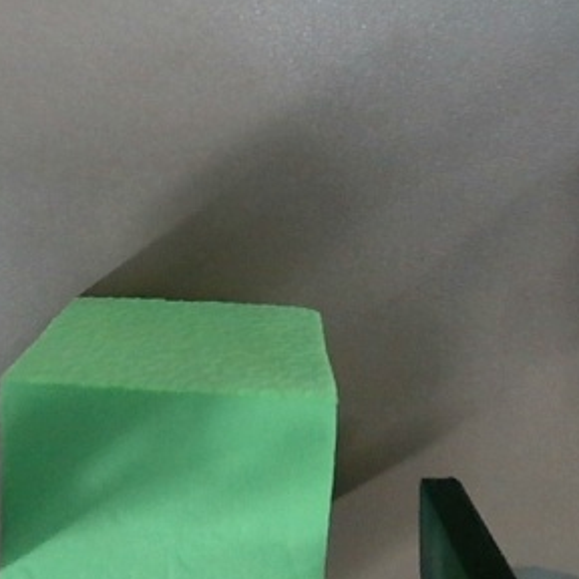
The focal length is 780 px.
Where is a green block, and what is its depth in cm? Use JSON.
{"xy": [169, 427], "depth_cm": 13.7}
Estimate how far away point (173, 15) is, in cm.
18.3
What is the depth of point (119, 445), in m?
0.138
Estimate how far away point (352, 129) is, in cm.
18.8
